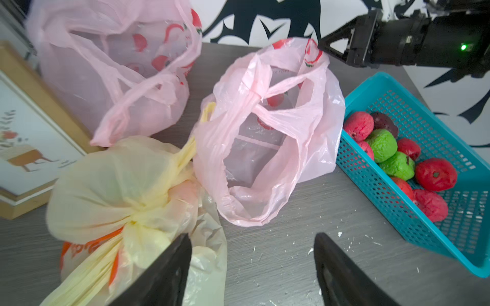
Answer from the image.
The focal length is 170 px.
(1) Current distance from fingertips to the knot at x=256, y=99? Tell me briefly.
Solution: About 0.165 meters from the knot at x=256, y=99.
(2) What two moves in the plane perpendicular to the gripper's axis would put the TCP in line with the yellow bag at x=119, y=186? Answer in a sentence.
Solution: Shift 0.144 meters to the left and 0.033 meters down.
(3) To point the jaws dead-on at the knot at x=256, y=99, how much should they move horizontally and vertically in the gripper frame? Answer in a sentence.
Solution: To center the knot at x=256, y=99 on the tool axis, the gripper moves 0.010 meters to the right and 0.041 meters up.
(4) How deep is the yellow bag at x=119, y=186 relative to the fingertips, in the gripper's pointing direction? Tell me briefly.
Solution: Close to 0.091 meters.
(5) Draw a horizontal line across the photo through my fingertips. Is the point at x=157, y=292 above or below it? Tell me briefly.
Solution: The point at x=157, y=292 appears below the fingertips in the photo.
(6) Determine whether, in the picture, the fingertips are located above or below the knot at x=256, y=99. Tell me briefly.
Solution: In the picture, the fingertips are below the knot at x=256, y=99.
